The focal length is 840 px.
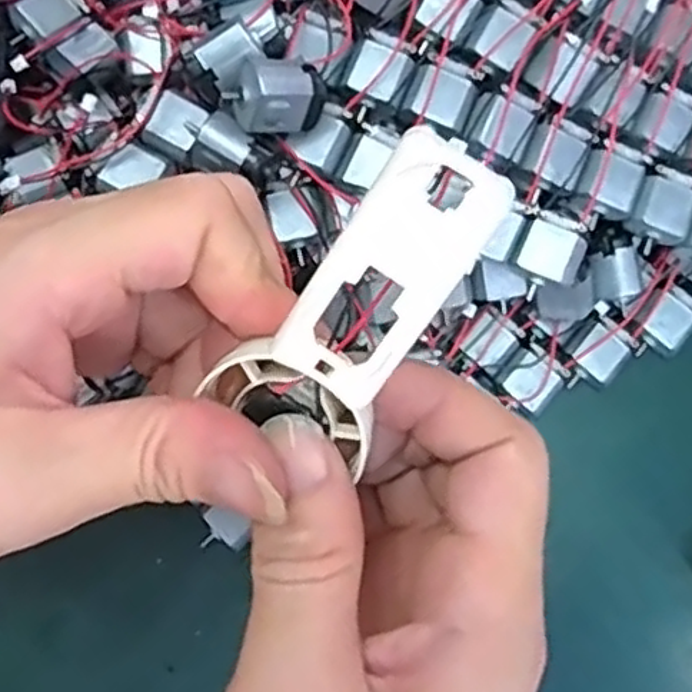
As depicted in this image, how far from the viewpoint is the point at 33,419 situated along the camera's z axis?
174 millimetres

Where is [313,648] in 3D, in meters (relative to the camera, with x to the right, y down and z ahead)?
(-0.006, 0.056, 0.166)

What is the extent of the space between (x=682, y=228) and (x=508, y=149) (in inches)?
2.47

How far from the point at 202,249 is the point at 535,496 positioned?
88mm

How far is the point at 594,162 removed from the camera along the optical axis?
24.9 centimetres

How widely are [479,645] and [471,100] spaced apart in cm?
14.9

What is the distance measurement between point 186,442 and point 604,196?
0.494 ft

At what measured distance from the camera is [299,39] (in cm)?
24.1

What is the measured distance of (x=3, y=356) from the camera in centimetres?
16.6

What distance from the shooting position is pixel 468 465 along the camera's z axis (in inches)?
7.33

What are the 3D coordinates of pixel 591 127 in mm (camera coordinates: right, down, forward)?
(74, -67, 246)

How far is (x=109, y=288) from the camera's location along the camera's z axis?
0.169 meters

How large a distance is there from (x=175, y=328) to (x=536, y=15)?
0.138m

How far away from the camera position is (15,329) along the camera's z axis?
165 mm

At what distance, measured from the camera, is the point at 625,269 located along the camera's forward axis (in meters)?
0.269

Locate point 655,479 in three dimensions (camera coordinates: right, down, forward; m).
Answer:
(0.112, 0.046, 0.306)

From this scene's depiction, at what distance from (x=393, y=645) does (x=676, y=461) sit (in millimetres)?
170

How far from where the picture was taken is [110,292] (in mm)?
170
